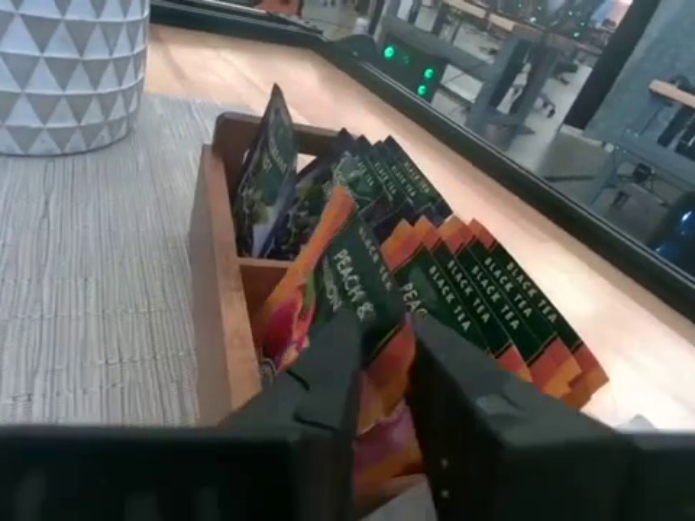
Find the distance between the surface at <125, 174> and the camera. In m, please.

Somewhere near 0.251 meters.

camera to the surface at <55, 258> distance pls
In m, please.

It's 0.185 meters away.

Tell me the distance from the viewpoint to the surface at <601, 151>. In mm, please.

That's 3134 millimeters.

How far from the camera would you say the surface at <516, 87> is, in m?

3.560 meters from the camera.

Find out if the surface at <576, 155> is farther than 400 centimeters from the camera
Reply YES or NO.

NO.

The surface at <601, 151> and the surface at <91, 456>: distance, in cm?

About 360.8 centimeters.

